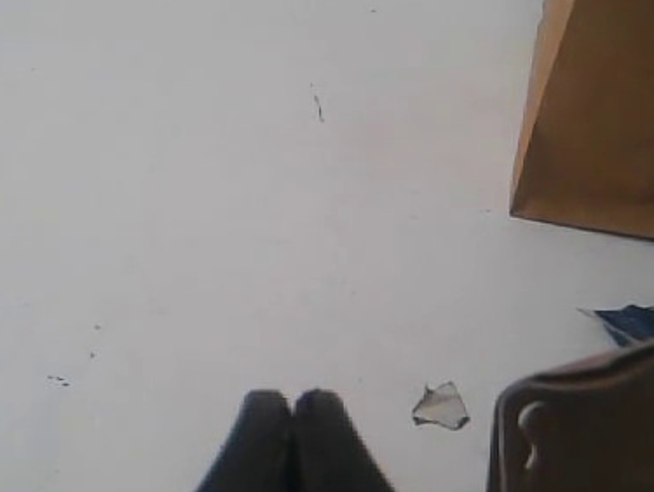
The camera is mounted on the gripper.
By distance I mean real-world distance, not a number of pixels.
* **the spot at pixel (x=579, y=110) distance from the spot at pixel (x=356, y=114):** 0.14 metres
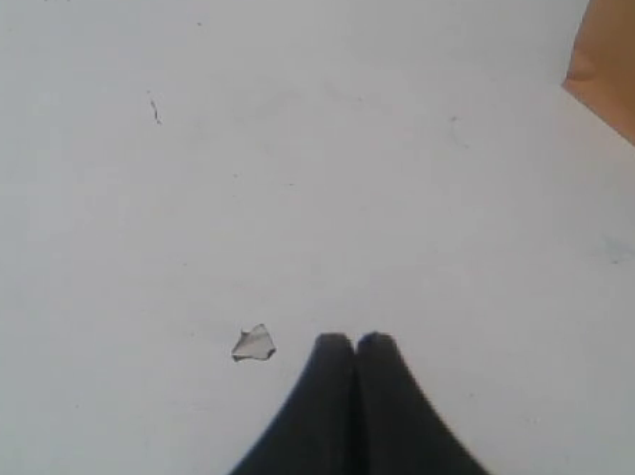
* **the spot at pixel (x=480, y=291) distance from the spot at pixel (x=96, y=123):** 0.28 metres
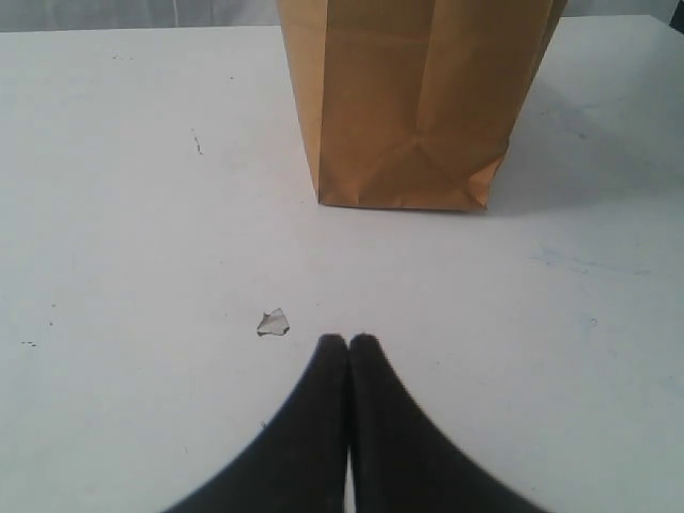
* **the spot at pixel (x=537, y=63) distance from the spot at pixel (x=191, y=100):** 0.34 metres
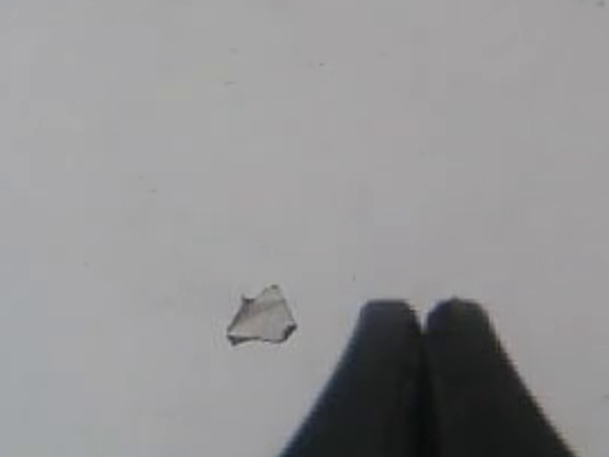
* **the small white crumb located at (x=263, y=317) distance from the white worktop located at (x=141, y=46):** 0.15 metres
